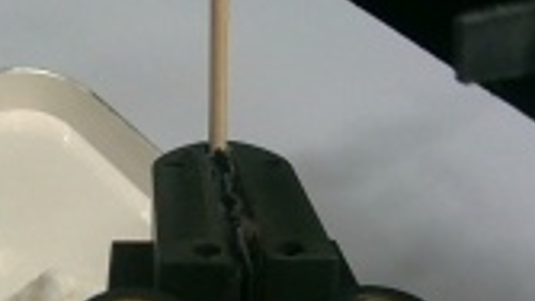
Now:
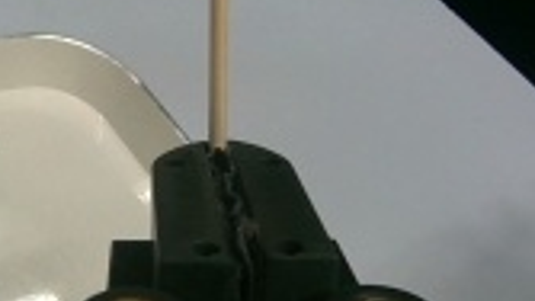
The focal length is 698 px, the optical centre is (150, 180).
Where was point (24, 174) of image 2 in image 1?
[14, 173]
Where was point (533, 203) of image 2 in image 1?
[439, 152]
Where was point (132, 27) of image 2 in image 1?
[84, 57]
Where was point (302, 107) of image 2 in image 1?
[232, 101]
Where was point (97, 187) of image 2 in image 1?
[72, 176]
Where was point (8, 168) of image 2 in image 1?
[1, 170]
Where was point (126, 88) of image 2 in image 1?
[83, 100]
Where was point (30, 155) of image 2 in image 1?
[17, 159]
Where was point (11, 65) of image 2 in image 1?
out of view
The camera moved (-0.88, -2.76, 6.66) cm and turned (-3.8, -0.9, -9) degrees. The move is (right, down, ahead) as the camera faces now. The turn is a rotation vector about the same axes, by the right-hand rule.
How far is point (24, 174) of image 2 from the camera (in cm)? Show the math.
In image 1: (14, 173)
Lens distortion: small
Without the rotation = (14, 173) rotated by (3.8, 0.9, 9) degrees = (31, 106)
Disparity in y = 106 - 174 = -68 px
Pixels from centre = 106 - 180 = -74 px
Depth = (focal length * move down - pixels from centre * move ahead) / disparity = (698 * (-2.76) - (-74) * 6.66) / (-68) = (-1926.48 - (-492.84)) / (-68) = -1433.64 / (-68) = 21.1 cm
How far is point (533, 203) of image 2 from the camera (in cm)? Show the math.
In image 1: (439, 152)
Lens distortion: small
Without the rotation = (439, 152) rotated by (3.8, 0.9, 9) degrees = (457, 152)
Disparity in x = 457 - 533 = -76 px
Pixels from centre = 457 - 150 = 307 px
Depth = (focal length * move right - pixels from centre * move ahead) / disparity = (698 * (-0.88) - 307 * 6.66) / (-76) = (-614.24 - 2044.62) / (-76) = -2658.86 / (-76) = 35.0 cm
